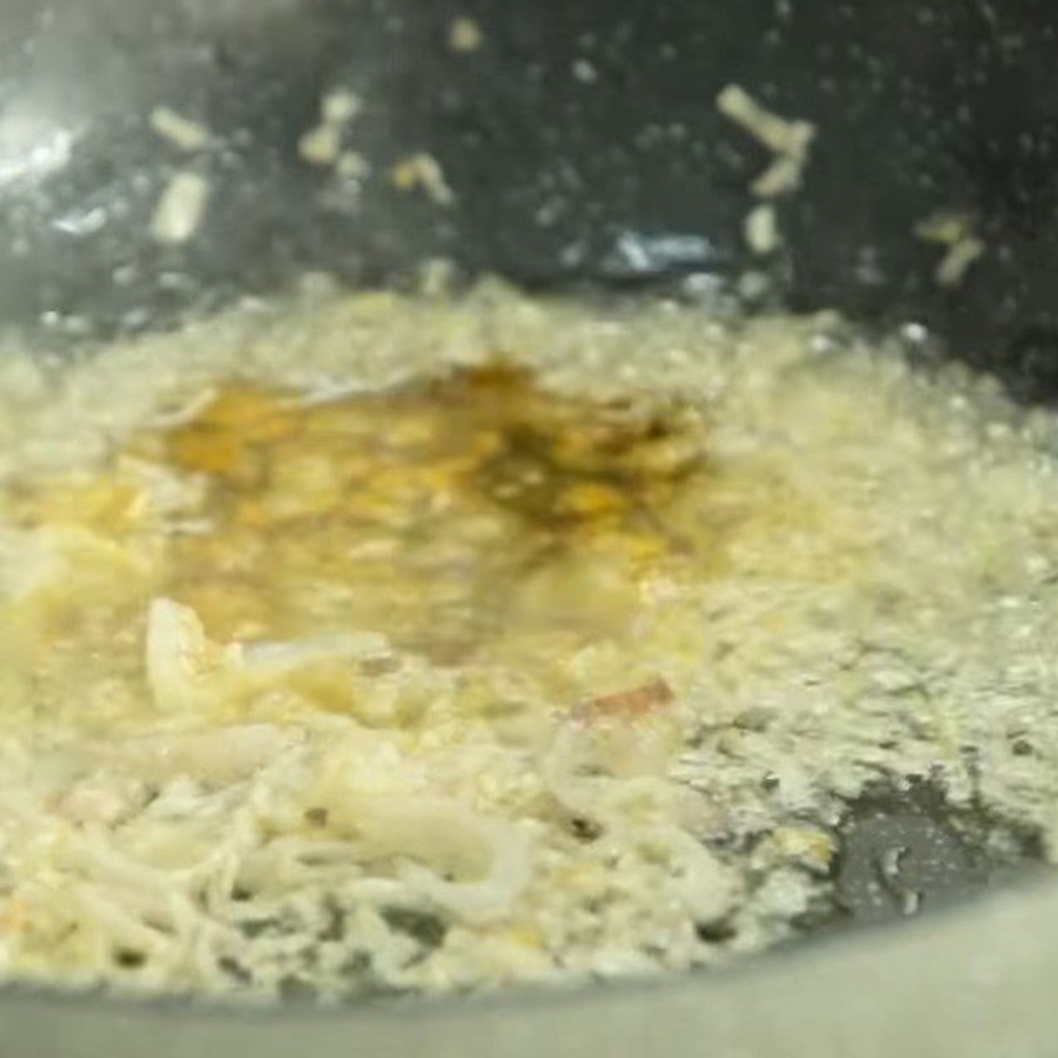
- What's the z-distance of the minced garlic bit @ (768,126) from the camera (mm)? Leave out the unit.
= 410
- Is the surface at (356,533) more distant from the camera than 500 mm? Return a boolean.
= False
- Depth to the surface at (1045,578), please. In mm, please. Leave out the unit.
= 363
